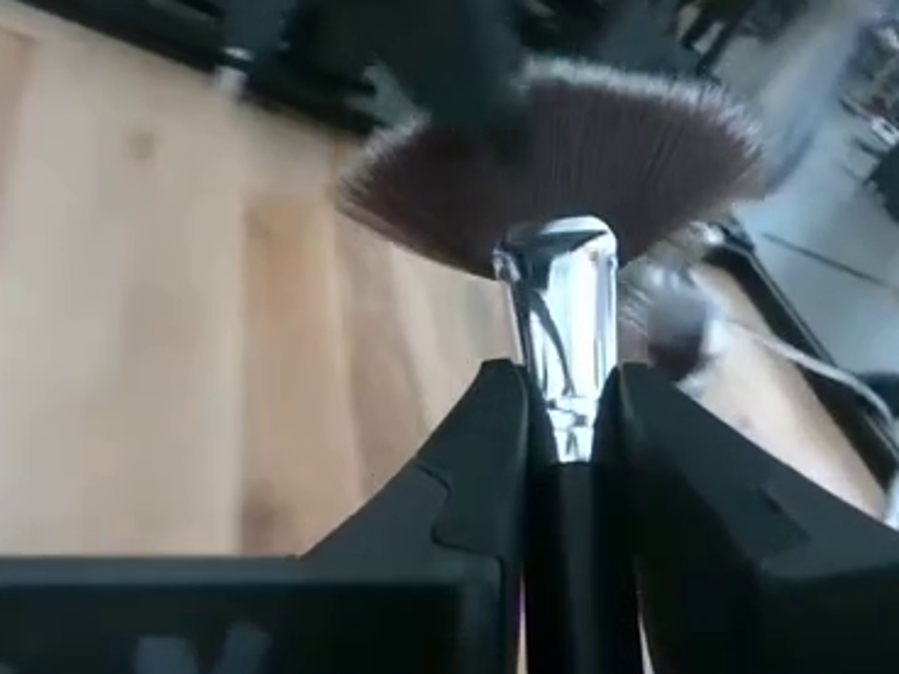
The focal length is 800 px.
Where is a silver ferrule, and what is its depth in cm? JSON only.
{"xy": [553, 255], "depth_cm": 10.8}
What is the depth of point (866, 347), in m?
3.255
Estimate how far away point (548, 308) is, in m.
0.104
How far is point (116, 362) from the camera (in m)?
0.259
